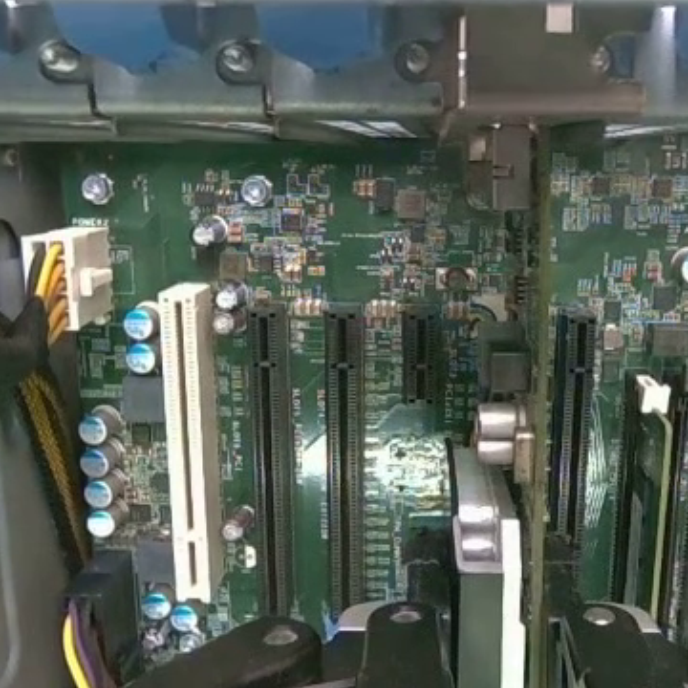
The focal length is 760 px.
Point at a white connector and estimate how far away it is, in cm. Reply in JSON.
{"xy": [85, 245], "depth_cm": 18.5}
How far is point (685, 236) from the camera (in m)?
0.20
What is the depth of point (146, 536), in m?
0.21
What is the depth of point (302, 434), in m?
0.21
